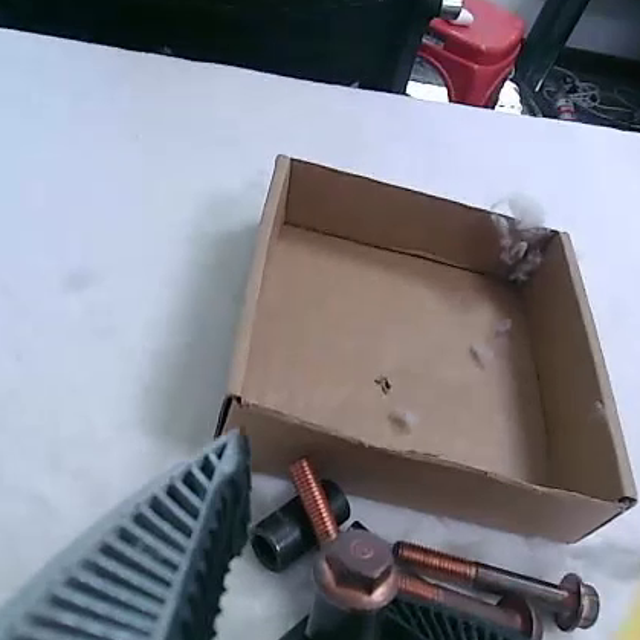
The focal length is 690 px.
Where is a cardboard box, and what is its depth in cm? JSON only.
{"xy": [439, 385], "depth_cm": 33.2}
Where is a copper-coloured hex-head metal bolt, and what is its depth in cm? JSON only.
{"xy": [304, 477], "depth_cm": 24.6}
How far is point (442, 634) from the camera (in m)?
0.185
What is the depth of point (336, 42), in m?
0.767
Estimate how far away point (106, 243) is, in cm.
34.9
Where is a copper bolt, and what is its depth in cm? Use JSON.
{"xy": [510, 611], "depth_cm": 25.1}
